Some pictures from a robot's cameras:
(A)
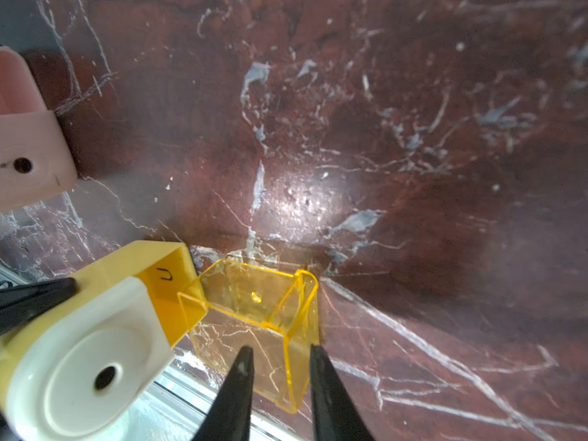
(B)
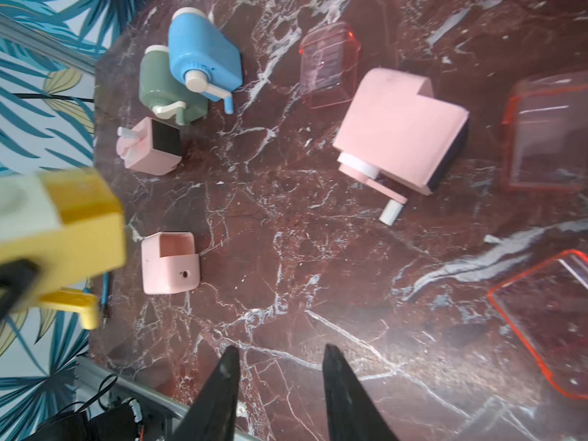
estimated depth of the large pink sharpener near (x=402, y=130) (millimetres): 174
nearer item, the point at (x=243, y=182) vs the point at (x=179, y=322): point at (x=243, y=182)
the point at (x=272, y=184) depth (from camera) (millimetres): 299
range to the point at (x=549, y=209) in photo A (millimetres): 74
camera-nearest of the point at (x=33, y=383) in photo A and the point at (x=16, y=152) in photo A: point at (x=33, y=383) in photo A
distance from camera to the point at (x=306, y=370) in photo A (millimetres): 109
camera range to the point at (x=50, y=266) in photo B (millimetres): 143
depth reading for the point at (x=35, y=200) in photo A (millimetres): 140
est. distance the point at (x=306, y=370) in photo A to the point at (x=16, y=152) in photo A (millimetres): 186
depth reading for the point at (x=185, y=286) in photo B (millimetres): 332
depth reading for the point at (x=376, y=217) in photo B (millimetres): 235
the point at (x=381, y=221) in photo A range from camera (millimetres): 94
